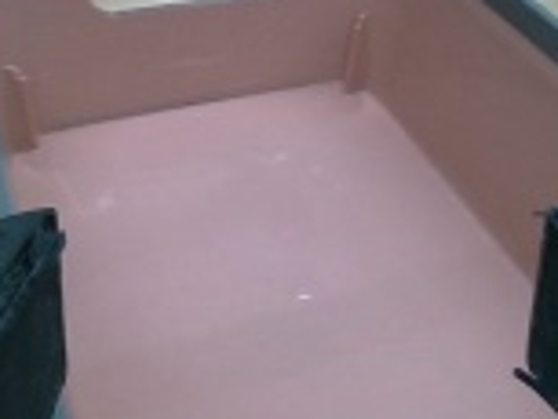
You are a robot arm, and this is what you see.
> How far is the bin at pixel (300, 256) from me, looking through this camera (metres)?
It's about 0.304 m away.
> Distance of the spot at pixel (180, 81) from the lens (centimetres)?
Maybe 35.4 cm.
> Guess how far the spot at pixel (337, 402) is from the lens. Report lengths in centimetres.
Maybe 25.8 cm.
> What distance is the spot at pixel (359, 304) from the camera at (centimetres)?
Depth: 28.9 cm.
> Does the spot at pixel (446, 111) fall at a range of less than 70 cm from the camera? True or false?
true
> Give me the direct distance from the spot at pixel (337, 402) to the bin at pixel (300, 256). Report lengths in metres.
My estimate is 0.065 m.
